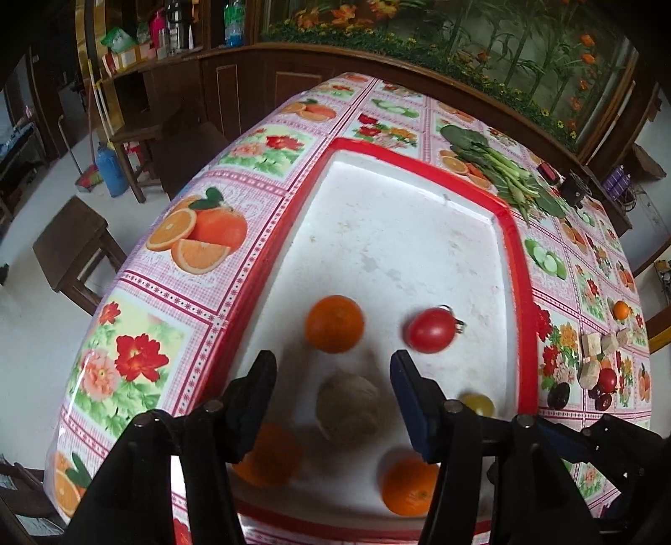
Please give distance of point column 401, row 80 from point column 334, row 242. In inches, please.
about 43.5 inches
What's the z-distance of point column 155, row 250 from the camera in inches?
about 6.4 inches
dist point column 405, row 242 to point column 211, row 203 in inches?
about 6.5 inches
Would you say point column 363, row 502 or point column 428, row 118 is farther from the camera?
point column 428, row 118
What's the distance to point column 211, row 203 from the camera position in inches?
about 7.4 inches
